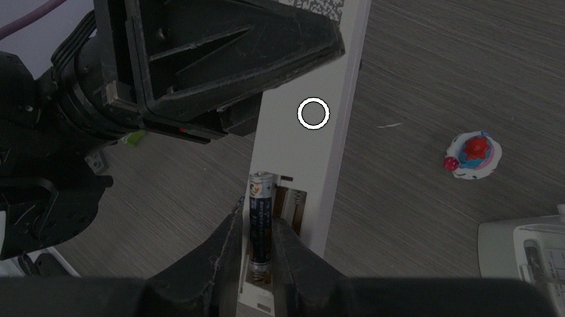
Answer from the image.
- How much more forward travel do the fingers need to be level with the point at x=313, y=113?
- 1.1 inches
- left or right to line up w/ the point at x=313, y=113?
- right
